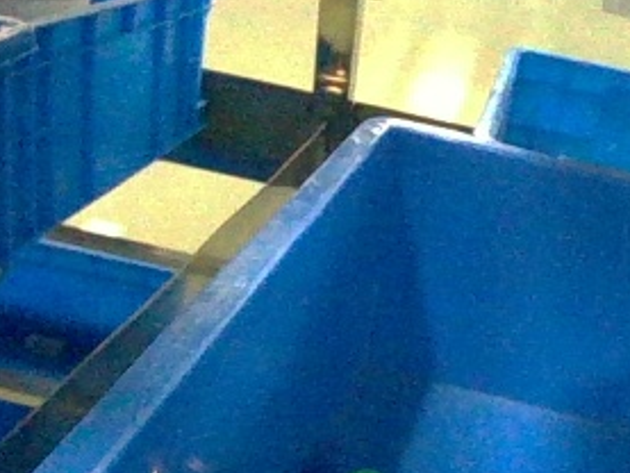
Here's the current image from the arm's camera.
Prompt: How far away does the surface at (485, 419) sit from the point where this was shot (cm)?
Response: I'd estimate 57.4 cm.

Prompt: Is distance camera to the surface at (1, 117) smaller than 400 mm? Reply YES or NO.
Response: NO

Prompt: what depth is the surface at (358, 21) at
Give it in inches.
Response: 37.6 in or so.

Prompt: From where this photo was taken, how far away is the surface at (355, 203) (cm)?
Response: The surface at (355, 203) sits about 49.1 cm away.

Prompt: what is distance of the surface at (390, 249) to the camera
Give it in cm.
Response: The camera is 57.4 cm from the surface at (390, 249).

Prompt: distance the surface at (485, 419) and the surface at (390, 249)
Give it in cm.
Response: Around 12.7 cm.

